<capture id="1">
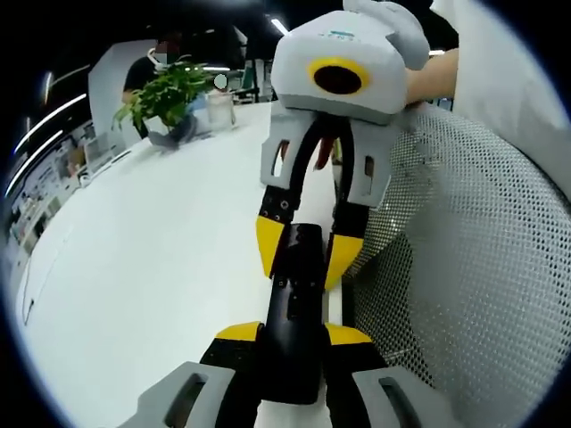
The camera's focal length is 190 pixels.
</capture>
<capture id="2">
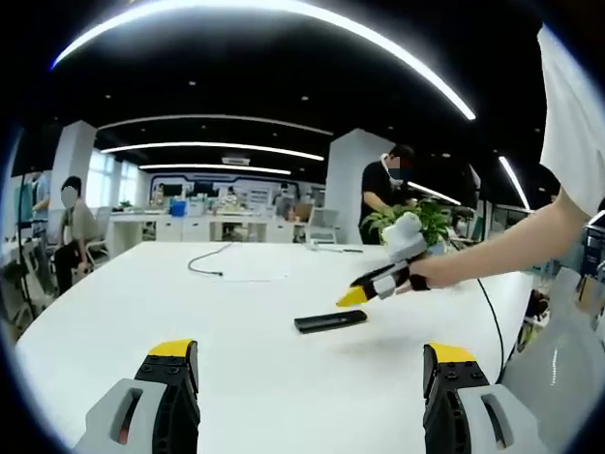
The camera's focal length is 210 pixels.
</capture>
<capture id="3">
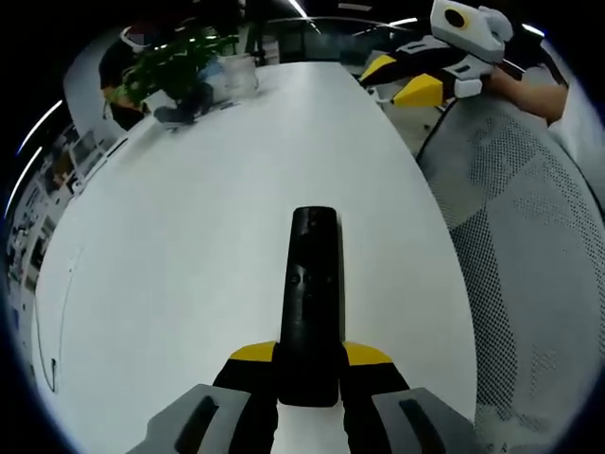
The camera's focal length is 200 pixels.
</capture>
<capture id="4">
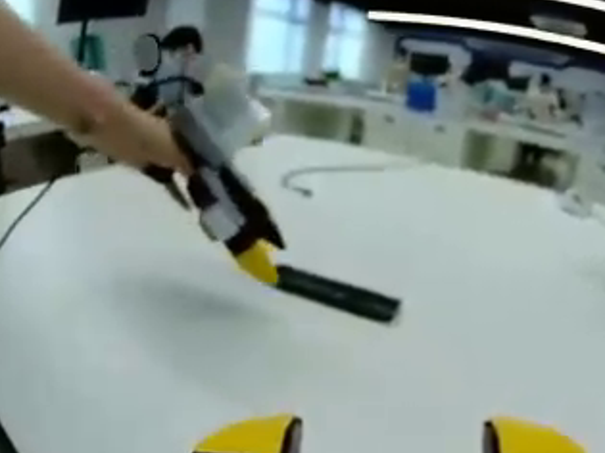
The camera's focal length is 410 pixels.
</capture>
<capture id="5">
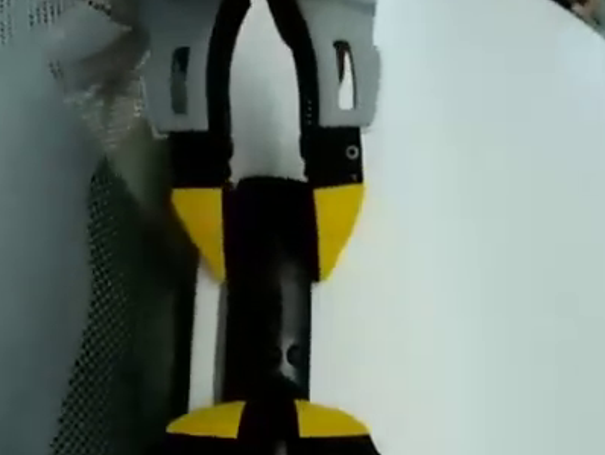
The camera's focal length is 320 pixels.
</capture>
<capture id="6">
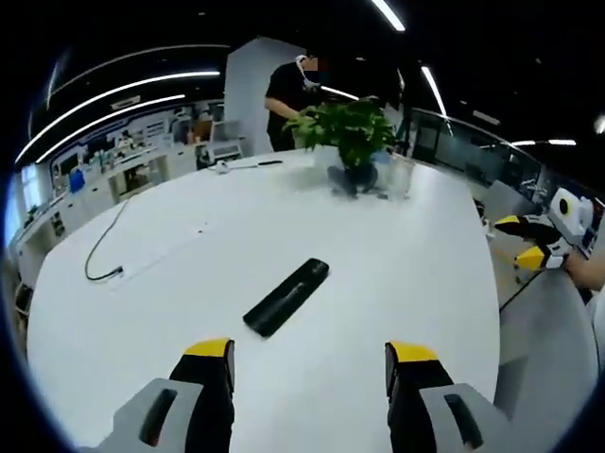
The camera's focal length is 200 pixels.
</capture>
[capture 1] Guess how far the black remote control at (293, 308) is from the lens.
4.6 in
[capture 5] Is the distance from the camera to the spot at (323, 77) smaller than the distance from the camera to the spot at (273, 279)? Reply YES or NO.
YES
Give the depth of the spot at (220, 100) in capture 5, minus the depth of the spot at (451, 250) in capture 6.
-10.4 in
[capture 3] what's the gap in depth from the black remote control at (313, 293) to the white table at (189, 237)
2.1 in
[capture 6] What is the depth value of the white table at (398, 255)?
14.3 in
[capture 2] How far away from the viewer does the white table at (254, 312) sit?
15.4 in
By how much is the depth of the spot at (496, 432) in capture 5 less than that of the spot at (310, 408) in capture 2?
1.5 in
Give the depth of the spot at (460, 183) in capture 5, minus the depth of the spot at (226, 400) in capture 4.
-3.8 in
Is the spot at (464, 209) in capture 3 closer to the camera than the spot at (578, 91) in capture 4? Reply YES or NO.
YES
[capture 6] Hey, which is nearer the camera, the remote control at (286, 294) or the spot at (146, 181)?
the remote control at (286, 294)
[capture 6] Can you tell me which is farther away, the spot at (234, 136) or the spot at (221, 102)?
the spot at (221, 102)
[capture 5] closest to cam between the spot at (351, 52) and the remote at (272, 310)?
the spot at (351, 52)
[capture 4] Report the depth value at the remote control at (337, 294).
16.3 in
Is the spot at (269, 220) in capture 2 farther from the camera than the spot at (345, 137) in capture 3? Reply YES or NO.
YES
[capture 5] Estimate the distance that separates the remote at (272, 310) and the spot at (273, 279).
0.6 in
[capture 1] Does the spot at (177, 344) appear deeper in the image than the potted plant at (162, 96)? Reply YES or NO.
NO
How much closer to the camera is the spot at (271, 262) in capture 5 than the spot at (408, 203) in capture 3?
1.9 in
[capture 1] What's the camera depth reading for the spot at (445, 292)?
4.2 in
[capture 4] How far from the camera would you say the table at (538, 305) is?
16.2 in
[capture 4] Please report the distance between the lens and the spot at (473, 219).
26.9 in
